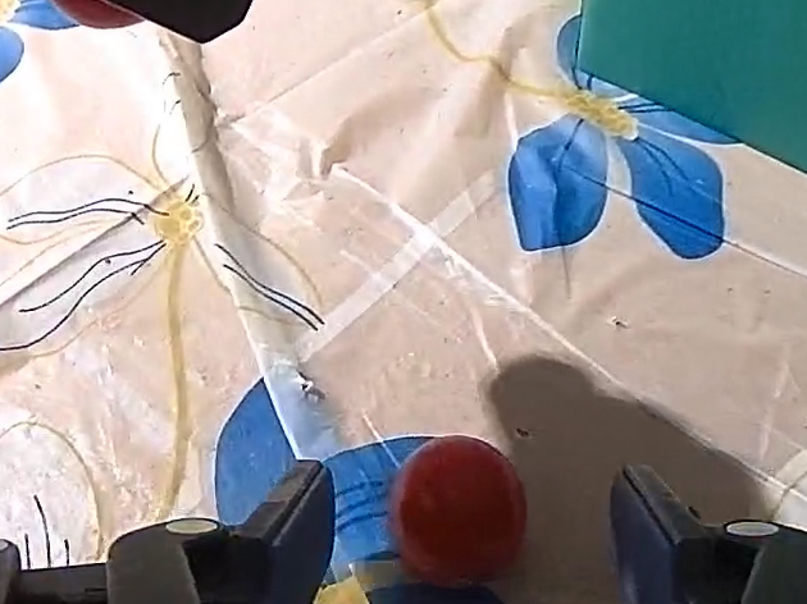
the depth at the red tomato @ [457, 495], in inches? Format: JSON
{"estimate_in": 6.3}
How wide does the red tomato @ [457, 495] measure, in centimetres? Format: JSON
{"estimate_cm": 2.4}
